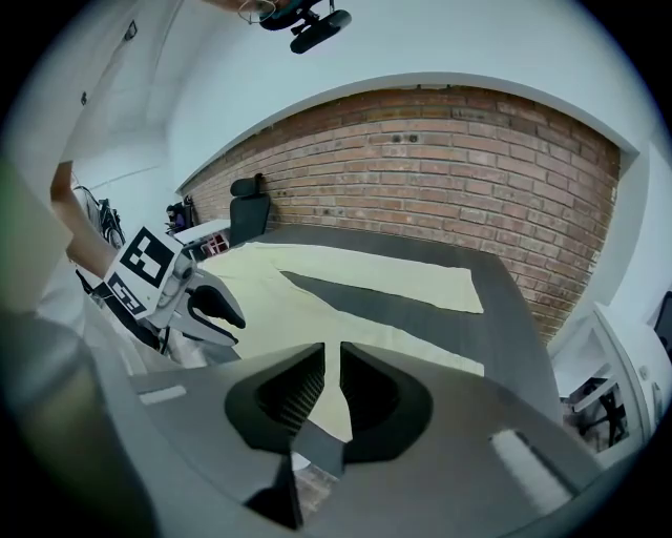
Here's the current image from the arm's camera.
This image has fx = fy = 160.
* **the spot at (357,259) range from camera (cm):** 54.7
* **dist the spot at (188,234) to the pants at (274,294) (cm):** 152.7
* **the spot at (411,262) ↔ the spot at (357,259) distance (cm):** 18.3
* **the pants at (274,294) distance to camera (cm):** 39.8
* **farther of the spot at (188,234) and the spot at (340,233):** spot at (188,234)
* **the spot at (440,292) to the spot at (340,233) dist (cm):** 55.5
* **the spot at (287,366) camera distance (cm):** 6.5
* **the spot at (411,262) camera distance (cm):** 50.2
